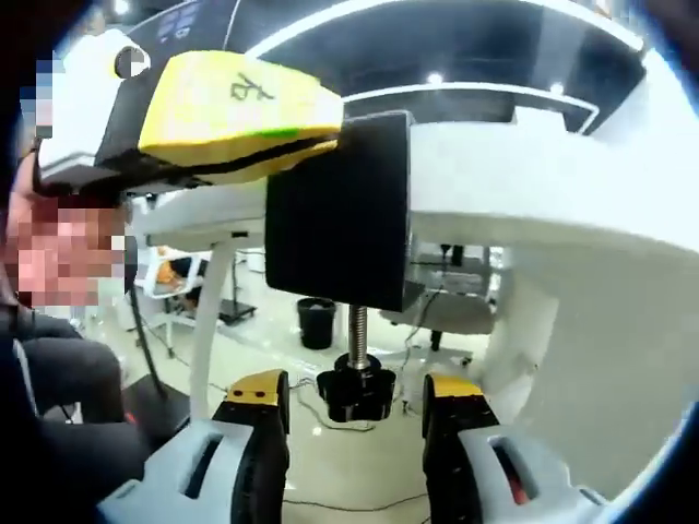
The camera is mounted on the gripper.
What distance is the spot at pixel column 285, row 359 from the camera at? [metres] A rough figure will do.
It's roughly 1.20m from the lens.
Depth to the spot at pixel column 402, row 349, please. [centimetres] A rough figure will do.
It's 139cm away.
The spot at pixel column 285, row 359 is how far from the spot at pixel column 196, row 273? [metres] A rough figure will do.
Straight line: 0.76m.
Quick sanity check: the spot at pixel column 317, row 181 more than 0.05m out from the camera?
yep
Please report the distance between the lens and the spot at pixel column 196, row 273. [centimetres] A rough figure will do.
The camera is 116cm from the spot at pixel column 196, row 273.
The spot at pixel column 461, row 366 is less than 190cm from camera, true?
yep
